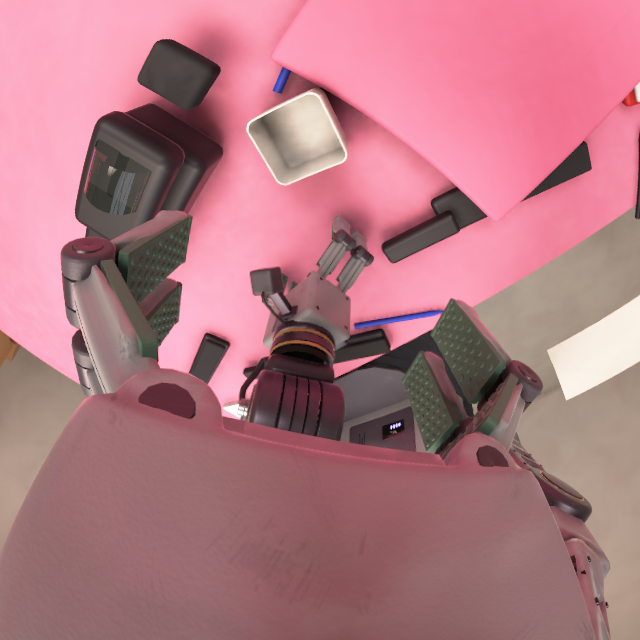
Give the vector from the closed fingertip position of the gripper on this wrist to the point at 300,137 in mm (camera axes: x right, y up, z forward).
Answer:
(-17, 191, 159)

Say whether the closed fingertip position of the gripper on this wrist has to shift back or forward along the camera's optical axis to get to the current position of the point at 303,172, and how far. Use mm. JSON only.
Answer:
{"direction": "forward", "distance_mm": 152}

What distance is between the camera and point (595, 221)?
0.977ft

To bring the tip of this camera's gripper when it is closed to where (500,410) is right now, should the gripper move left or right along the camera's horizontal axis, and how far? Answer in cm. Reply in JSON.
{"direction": "right", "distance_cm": 4.8}

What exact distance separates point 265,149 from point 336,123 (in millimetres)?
74

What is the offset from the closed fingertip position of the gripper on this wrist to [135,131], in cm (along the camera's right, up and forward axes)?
(-15.6, 15.9, 6.7)

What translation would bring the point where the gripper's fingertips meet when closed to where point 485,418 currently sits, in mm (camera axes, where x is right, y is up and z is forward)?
(42, -28, -68)

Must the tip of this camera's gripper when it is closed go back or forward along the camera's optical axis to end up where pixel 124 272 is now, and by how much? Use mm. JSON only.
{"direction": "back", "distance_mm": 59}

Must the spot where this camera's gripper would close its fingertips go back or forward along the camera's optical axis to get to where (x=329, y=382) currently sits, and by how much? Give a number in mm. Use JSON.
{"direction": "forward", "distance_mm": 146}

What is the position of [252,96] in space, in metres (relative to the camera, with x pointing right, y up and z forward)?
(-0.071, 0.234, 0.255)

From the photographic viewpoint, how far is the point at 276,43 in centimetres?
21.1

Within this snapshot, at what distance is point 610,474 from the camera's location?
49.88 inches

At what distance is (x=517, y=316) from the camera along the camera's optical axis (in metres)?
1.46

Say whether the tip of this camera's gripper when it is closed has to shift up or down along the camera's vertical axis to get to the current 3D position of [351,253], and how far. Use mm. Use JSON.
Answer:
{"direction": "up", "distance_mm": 72}

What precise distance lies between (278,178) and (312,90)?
0.09 m

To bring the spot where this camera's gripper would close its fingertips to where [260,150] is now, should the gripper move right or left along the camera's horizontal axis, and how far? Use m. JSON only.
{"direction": "left", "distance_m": 0.052}

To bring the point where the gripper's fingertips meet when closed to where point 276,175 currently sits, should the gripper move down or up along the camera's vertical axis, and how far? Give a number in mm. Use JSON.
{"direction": "up", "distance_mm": 137}

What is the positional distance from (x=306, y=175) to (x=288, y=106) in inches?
3.34

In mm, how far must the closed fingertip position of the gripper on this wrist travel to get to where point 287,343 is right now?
148

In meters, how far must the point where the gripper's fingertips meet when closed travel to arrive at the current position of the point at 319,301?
0.16
